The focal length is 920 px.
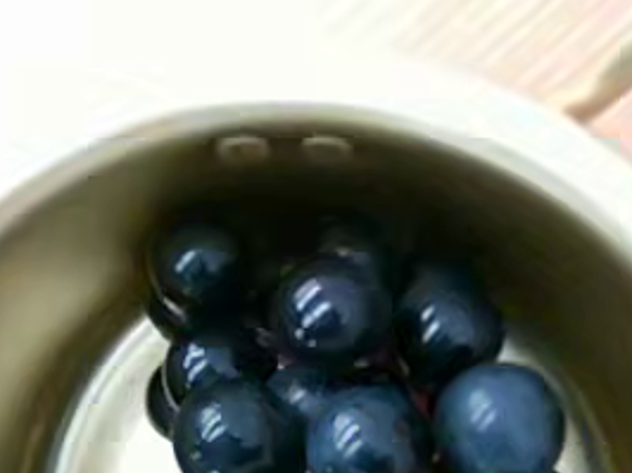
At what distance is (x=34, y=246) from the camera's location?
15.6 centimetres

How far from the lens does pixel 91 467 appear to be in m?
0.202

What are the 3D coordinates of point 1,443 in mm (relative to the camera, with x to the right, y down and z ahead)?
(-64, 42, 186)

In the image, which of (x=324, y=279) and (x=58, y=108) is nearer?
(x=324, y=279)

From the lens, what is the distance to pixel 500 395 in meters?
0.136

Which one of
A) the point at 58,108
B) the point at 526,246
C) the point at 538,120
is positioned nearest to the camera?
the point at 538,120

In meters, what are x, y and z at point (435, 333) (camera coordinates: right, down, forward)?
(0.020, 0.016, 0.155)

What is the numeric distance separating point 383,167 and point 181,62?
8.7 cm

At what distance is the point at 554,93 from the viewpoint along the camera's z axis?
8.39 inches

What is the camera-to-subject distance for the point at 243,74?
14.5cm

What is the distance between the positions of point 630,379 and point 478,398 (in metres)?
0.041

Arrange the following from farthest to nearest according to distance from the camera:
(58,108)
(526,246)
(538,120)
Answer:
1. (58,108)
2. (526,246)
3. (538,120)

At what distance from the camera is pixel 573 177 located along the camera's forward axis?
0.135 metres

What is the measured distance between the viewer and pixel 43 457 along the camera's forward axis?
19.9 cm

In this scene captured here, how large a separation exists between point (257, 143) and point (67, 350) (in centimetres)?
7.1

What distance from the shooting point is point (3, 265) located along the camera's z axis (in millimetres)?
153

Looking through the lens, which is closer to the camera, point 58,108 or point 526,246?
point 526,246

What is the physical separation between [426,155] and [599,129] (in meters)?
0.082

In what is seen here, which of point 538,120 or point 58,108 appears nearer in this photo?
point 538,120

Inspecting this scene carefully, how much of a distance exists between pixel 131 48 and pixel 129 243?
6.9cm

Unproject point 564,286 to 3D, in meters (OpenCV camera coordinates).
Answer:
(0.044, 0.009, 0.162)

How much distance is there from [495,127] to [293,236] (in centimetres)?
5.3

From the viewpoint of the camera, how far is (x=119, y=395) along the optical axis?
203 millimetres
